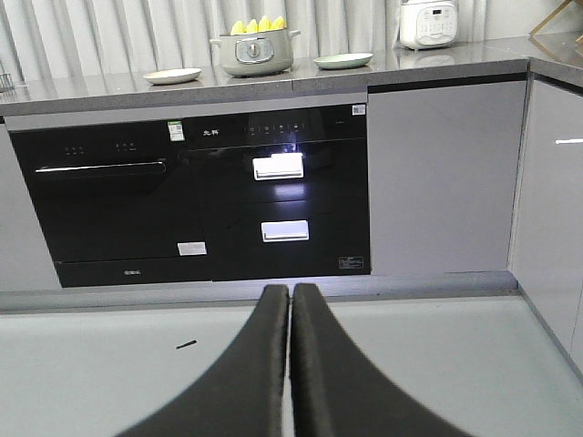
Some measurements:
Out of the spot at pixel 415,410 and the spot at pixel 340,328, closest to the camera is the spot at pixel 415,410.
The image puts the spot at pixel 113,59 at a depth of two hundred centimetres.
The spot at pixel 357,159 is at a depth of one hundred forty-five centimetres.
The distance between the camera and the spot at pixel 419,115 comes out to one hundred thirty-eight centimetres.
The spot at pixel 540,338 is at a depth of one hundred thirty-nine centimetres.
